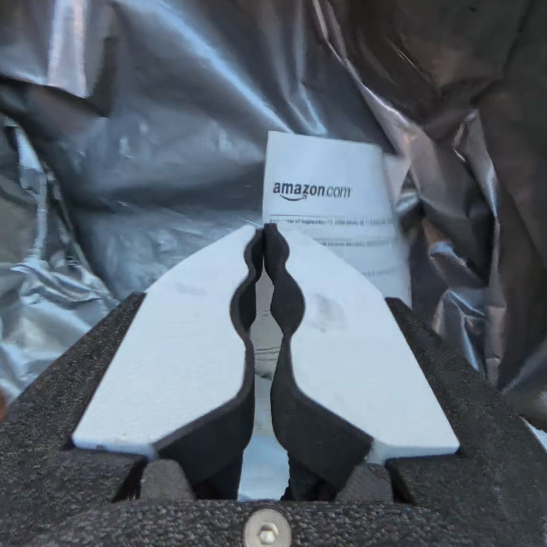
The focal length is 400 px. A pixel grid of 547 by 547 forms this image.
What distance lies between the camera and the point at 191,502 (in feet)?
0.176

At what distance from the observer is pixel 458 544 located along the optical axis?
5.1 centimetres

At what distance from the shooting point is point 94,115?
252 millimetres

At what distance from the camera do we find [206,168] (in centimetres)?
23.3

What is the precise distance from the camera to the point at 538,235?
0.250 meters

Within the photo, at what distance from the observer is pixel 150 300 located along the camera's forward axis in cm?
9.3

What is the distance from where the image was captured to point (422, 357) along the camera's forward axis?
81 mm

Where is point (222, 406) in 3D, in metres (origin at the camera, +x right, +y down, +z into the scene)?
(-0.009, 0.023, 0.070)

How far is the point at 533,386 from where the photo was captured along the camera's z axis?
239mm

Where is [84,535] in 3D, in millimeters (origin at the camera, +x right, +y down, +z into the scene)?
(-23, 32, 51)

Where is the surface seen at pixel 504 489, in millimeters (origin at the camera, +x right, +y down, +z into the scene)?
(34, 31, 61)

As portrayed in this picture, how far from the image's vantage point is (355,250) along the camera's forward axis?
0.509 ft
